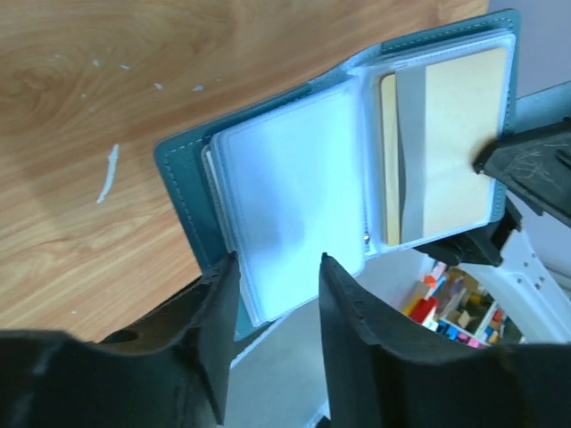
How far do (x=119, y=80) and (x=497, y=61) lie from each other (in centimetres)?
17.2

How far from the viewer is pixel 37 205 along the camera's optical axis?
0.606 feet

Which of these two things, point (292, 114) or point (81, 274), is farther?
point (81, 274)

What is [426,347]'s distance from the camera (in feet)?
0.221

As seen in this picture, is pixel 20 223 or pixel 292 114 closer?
pixel 292 114

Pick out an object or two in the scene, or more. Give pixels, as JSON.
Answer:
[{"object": "clear plastic sleeve", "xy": [290, 195]}]

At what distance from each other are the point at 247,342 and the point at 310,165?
0.286 metres

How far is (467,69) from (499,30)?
0.020 m

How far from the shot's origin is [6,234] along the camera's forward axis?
17.9cm

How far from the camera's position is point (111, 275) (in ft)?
0.765

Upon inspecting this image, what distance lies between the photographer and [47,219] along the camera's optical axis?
19.1 cm

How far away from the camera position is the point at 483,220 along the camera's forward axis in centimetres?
19.8

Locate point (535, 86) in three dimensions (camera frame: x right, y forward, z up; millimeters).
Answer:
(372, 572, 189)

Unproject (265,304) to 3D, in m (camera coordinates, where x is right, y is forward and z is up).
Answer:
(-0.008, 0.162, -0.038)

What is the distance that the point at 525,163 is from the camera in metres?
0.177

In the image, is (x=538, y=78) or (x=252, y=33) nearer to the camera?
(x=252, y=33)

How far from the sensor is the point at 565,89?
178 millimetres

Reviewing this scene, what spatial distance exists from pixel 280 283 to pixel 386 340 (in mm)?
91
